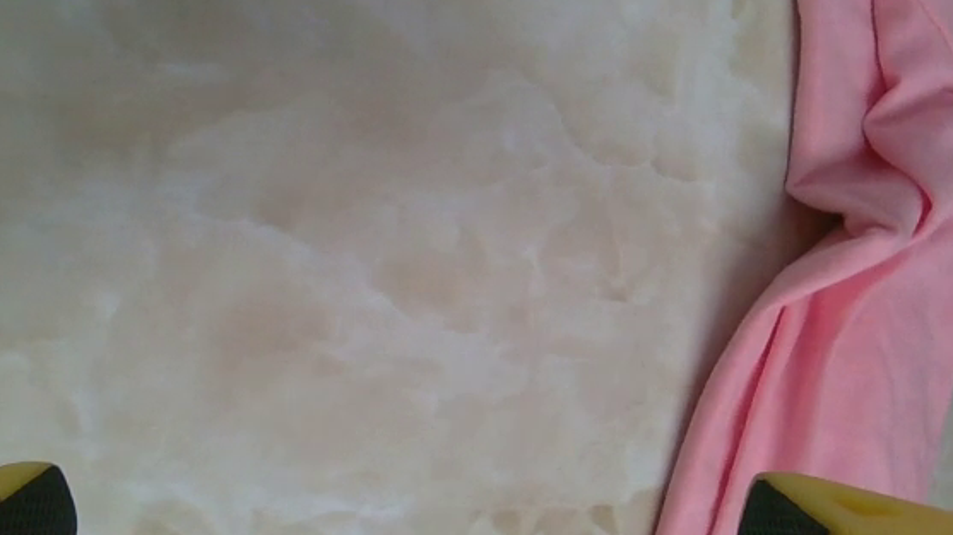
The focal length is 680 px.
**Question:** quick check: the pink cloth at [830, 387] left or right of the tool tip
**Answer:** right

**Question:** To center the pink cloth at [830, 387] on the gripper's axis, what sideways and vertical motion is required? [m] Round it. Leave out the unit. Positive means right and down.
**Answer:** (0.15, 0.07)

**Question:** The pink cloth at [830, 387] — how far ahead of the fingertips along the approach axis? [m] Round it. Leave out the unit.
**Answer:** 0.12

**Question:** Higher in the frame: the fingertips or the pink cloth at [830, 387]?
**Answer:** the pink cloth at [830, 387]

